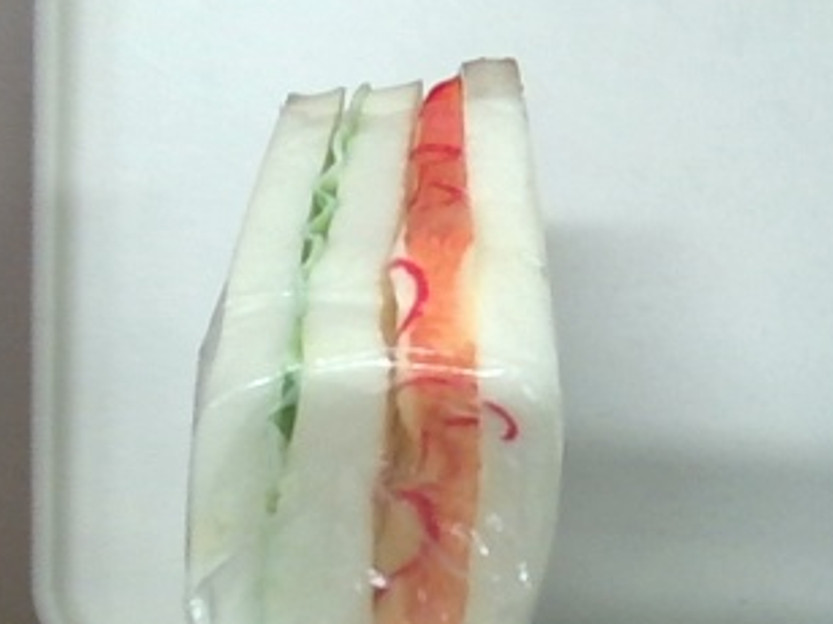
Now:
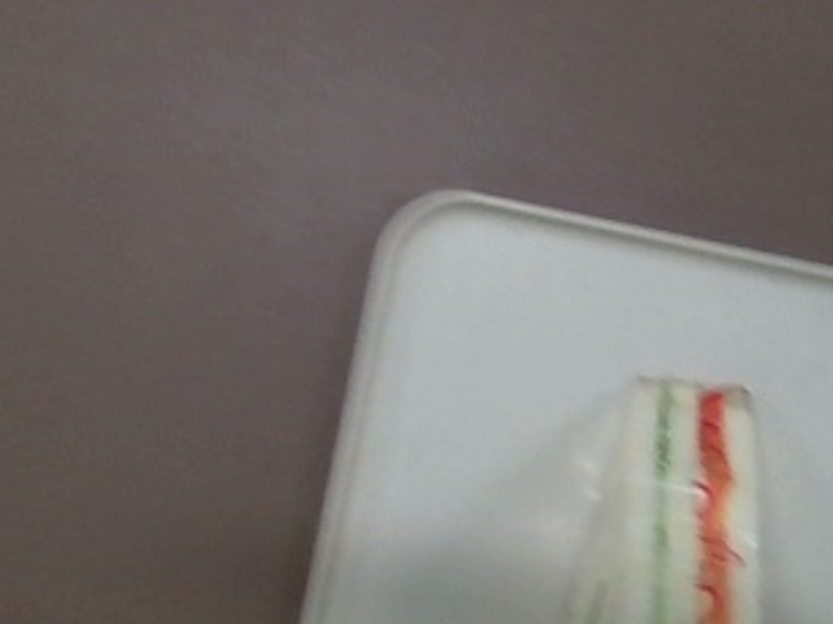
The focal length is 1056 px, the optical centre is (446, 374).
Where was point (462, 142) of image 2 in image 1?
out of view
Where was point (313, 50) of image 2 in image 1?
out of view
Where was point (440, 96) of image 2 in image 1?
out of view
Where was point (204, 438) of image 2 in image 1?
out of view
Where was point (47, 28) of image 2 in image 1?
out of view
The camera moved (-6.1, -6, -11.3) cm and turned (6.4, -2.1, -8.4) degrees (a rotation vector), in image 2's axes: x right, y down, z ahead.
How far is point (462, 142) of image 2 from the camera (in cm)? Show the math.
Same point in image 1: out of view, so can't triangulate
Depth by eye ≈ 44.0 cm
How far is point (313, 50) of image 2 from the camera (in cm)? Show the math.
Same point in image 1: out of view, so can't triangulate
Depth by eye ≈ 44.2 cm
